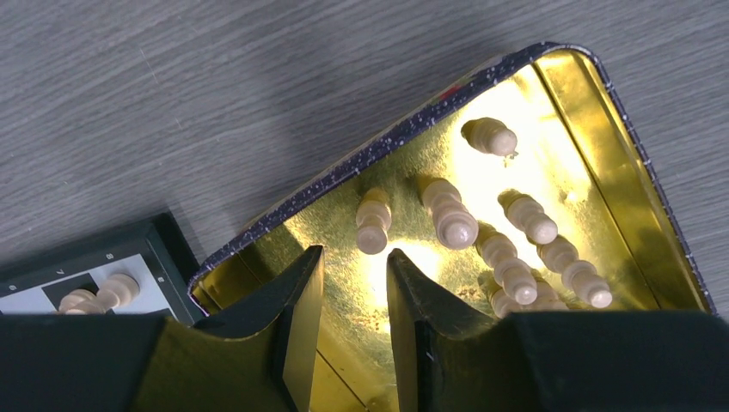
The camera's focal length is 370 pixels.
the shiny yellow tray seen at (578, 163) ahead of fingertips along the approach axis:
4.4 centimetres.
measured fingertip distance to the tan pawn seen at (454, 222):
4.2 centimetres.
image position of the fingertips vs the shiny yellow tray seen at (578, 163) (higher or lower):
Lower.
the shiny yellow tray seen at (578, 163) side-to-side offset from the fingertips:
10.4 centimetres to the right.
